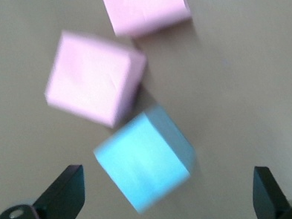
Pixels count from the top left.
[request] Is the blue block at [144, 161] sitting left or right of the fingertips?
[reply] Hmm, left.
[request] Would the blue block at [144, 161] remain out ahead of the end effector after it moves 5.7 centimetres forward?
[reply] yes
